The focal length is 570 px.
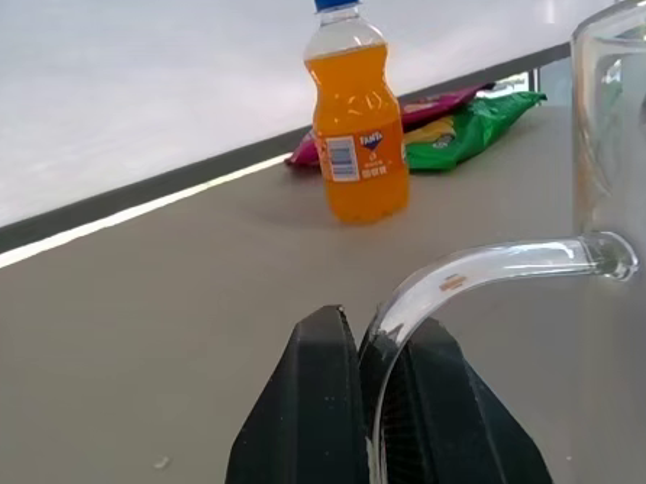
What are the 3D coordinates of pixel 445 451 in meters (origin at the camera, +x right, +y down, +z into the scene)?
(0.013, 0.023, 0.062)

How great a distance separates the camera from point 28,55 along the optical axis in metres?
0.613

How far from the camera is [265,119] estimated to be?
81.4 centimetres

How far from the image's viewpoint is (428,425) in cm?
6.5

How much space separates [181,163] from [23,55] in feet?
0.709

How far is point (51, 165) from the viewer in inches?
25.44

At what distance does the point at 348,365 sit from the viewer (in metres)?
0.074

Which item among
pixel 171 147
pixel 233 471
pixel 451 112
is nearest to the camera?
pixel 233 471

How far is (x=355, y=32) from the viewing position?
397 millimetres

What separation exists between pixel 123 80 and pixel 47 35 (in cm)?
9.4

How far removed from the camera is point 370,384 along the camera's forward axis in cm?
7.9

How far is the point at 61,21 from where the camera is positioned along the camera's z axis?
2.057 feet

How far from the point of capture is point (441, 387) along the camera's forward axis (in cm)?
7.0

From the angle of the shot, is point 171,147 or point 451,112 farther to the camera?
point 171,147

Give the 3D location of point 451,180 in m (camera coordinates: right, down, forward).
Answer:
(0.105, -0.050, 0.482)

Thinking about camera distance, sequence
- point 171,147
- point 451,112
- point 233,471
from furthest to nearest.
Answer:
1. point 171,147
2. point 451,112
3. point 233,471

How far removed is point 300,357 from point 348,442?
0.015 m

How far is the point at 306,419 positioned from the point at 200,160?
2.379 feet

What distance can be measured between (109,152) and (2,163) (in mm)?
119

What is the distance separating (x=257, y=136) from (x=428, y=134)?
0.334 m

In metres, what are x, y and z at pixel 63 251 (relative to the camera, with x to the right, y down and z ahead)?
(-0.228, 0.008, 0.492)

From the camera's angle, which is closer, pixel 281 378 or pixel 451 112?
pixel 281 378
